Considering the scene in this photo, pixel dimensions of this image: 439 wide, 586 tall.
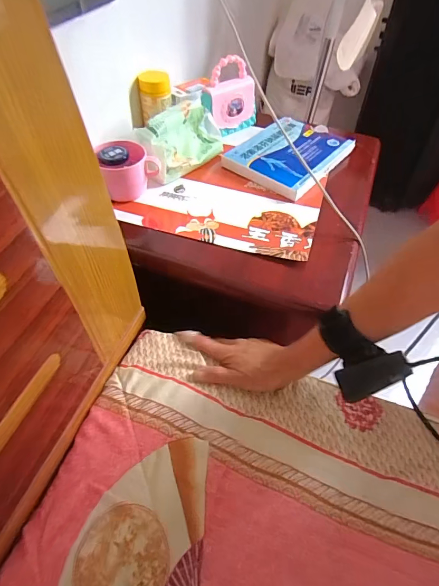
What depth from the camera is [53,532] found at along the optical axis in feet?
1.085

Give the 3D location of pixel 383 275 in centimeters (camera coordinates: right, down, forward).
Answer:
(14.9, -1.6, 33.1)

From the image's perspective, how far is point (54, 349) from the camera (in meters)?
0.333

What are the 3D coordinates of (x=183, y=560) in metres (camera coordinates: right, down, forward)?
(-0.032, 0.236, 0.320)

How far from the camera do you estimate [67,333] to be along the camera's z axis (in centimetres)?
34.5

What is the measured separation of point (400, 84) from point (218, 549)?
1.543 metres

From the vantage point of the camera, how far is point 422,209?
1.334 meters

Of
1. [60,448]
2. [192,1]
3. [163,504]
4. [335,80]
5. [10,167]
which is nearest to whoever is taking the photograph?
[10,167]

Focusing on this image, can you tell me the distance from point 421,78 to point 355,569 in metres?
1.525

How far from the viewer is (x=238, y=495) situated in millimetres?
350

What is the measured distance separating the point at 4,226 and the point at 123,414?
0.785 ft

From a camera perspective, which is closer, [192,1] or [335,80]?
[192,1]

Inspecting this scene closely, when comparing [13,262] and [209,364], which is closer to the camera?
[13,262]

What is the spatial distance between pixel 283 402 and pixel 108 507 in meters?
0.208

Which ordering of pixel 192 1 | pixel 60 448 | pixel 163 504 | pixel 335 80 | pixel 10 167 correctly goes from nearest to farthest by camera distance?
pixel 10 167
pixel 163 504
pixel 60 448
pixel 192 1
pixel 335 80

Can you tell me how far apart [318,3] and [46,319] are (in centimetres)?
166.3

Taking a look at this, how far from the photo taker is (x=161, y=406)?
410mm

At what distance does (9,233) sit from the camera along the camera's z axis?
0.258 m

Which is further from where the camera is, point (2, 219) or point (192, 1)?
point (192, 1)

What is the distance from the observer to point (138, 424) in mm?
395

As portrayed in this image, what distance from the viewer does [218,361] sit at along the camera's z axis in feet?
1.454

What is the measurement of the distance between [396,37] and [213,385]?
4.514 feet

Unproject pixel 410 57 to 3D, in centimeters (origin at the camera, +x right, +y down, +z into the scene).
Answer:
(65.8, -81.1, 125.2)
